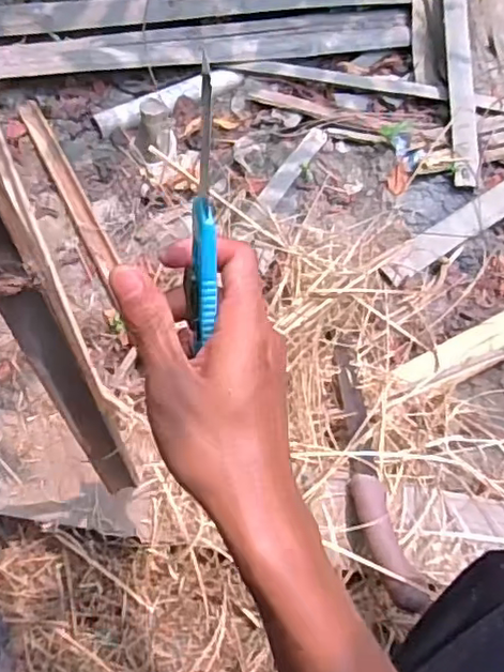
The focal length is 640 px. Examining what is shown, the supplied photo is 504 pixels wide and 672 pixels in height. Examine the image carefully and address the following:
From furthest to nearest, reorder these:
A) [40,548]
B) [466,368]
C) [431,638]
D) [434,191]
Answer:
[434,191] → [466,368] → [40,548] → [431,638]

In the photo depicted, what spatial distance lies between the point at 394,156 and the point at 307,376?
1.517ft

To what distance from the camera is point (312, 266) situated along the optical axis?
827mm

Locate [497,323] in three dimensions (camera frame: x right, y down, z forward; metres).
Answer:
(0.320, -0.019, 0.871)

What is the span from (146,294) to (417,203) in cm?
79.9

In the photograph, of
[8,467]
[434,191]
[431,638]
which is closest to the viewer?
[431,638]

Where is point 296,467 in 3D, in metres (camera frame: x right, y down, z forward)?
(0.046, 0.137, 0.696)

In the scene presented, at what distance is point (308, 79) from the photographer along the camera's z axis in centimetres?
109.1

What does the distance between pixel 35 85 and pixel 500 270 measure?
32.51 inches

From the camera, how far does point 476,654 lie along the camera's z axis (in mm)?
463

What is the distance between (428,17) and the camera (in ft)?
3.649

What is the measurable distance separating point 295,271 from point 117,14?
656 mm

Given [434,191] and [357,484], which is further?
[434,191]

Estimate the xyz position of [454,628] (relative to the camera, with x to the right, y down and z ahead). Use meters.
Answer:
(0.139, 0.203, 0.476)

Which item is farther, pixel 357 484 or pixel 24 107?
pixel 24 107

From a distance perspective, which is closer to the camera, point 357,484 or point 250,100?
point 357,484

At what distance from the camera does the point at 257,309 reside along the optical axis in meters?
0.288

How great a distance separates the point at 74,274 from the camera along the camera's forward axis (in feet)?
2.949

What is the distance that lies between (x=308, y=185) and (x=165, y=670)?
2.235 feet

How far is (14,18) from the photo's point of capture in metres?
1.037

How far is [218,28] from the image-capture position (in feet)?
3.600

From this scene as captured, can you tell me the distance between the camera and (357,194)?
999 mm

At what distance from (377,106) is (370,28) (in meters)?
0.187
